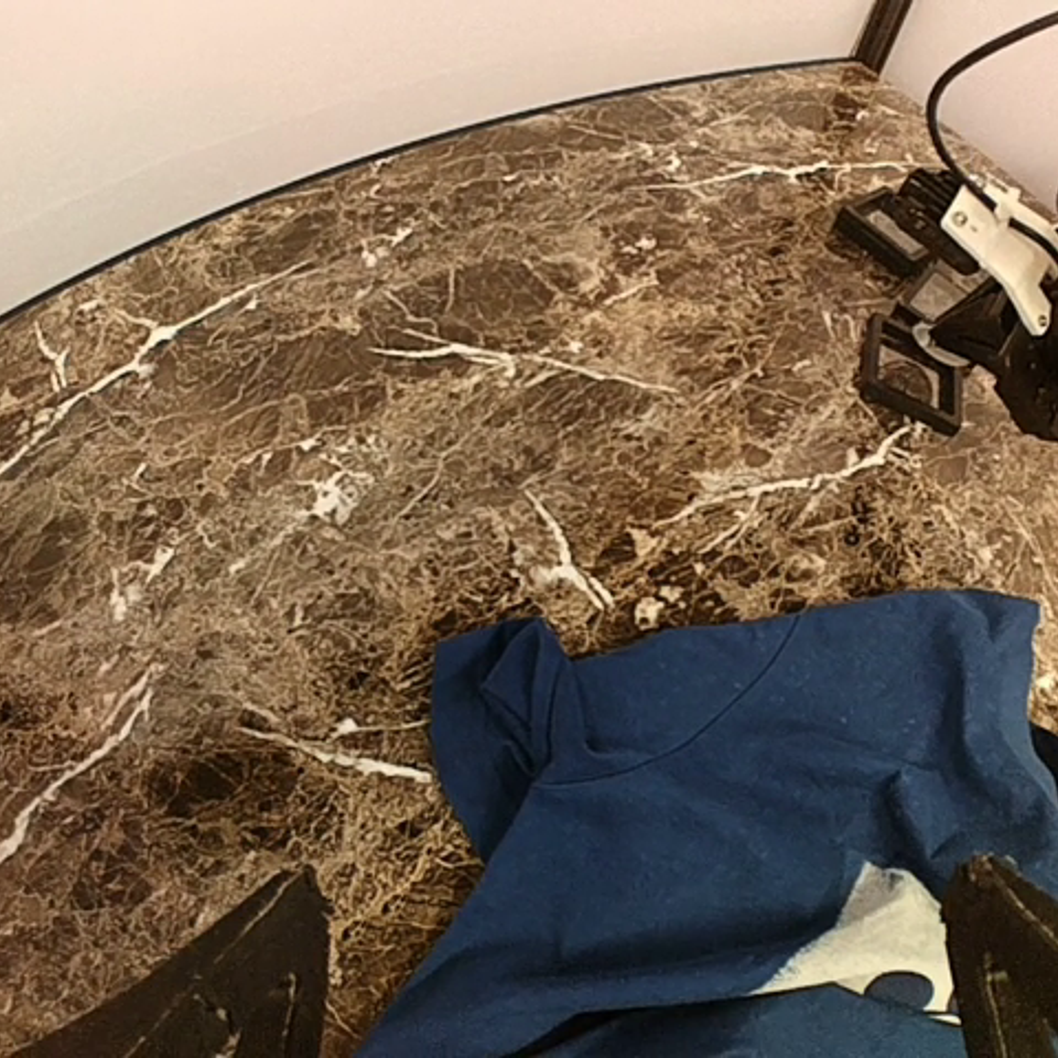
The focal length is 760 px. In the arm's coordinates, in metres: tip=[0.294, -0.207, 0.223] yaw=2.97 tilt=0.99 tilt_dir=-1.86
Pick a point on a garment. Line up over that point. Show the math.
Garment: at (721, 821)
Where the gripper would land: (530, 943)
Error right in the picture ≈ 0.070 m
Error up in the picture ≈ 0.047 m
Picture right, in the arm's axes = (cos(yaw), sin(yaw)) = (cos(2.97), sin(2.97)) = (-0.985, 0.171)
Picture up, in the arm's axes = (-sin(yaw), cos(yaw)) = (-0.171, -0.985)
Move = error right · picture right + error up · picture up = 0.070 · (-0.985, 0.171) + 0.047 · (-0.171, -0.985) = (-0.077, -0.034) m
Target = tip + move = (0.294, -0.207) + (-0.077, -0.034) = (0.217, -0.241) m
Distance to move = √((-0.077)² + (-0.034)²) = 0.084 m
Lined up already (within 0.02 m)? 0.084 ≥ 0.02, so no
